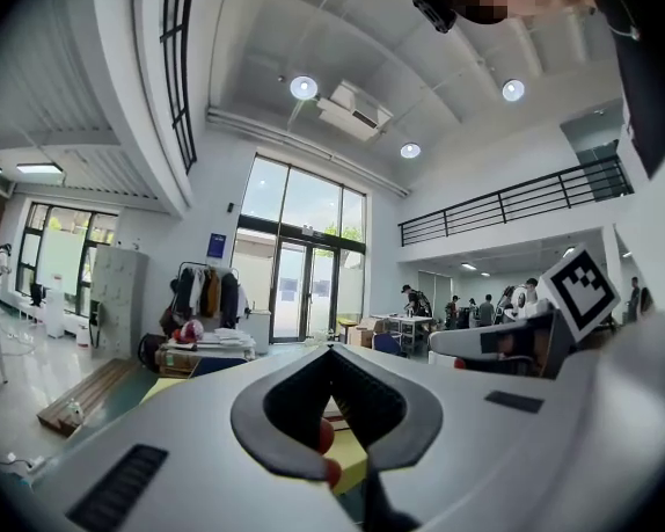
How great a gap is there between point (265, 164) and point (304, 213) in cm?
163.0

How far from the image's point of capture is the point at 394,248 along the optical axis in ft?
17.524

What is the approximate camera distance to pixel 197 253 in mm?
2718

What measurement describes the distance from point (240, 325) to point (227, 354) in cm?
92.3

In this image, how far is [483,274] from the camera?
5.441 m

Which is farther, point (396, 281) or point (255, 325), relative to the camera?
point (396, 281)

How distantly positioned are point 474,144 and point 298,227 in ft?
17.415

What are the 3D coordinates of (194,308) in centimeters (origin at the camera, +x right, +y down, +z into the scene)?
(-212.6, 68.1, 224.1)

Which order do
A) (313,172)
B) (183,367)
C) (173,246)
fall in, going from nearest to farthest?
(183,367)
(173,246)
(313,172)

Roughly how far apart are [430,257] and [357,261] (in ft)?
6.632

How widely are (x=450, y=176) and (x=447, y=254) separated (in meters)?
2.279

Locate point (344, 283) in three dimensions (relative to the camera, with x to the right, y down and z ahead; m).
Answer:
(0.325, 0.464, 4.638)

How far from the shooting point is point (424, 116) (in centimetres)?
351.4

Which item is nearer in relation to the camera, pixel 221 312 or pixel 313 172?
pixel 221 312

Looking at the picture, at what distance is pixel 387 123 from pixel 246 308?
567.3 cm

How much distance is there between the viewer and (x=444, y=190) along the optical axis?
428.4 centimetres

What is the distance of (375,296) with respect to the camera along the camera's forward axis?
4713 millimetres

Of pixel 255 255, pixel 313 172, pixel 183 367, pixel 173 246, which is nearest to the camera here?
pixel 183 367

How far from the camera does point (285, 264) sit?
3.924m

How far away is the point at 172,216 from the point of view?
249.1 centimetres

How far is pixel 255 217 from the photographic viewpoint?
3.592m

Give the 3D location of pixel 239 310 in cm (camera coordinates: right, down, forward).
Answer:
(-154.2, 74.2, 265.9)

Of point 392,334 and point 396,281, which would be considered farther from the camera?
point 396,281
